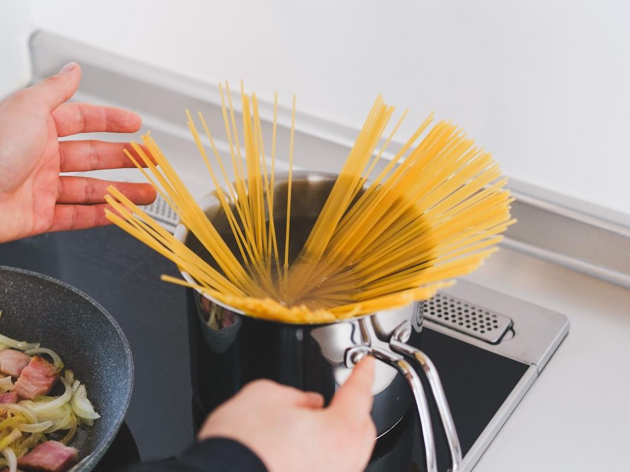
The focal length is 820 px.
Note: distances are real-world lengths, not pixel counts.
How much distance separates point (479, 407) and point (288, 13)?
1.81ft

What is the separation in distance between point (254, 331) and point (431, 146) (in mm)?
258

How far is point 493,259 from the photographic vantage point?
107 centimetres

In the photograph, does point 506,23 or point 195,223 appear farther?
point 506,23

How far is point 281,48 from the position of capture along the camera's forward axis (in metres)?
1.10

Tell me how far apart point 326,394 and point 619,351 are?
16.1 inches

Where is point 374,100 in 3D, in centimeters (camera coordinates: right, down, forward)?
(8, -18, 108)

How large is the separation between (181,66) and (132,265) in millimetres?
327

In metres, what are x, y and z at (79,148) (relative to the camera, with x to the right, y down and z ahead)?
(-0.27, -0.10, 0.93)

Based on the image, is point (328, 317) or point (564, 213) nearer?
point (328, 317)

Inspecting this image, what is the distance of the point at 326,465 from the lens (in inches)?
23.1

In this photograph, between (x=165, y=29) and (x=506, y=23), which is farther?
(x=165, y=29)

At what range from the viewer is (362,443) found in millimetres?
602

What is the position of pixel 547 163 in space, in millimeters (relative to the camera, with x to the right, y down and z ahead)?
(282, -89, 999)

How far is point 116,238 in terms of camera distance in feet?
3.52

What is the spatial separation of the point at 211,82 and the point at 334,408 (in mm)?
697

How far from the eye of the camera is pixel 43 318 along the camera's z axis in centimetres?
87

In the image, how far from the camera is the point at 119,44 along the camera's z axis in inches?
47.8

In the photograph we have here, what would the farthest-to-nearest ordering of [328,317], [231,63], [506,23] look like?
[231,63] → [506,23] → [328,317]

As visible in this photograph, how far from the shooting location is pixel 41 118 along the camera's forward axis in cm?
79

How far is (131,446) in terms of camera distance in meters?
0.80

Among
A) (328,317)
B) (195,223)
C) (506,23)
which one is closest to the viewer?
(328,317)

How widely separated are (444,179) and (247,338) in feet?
0.82
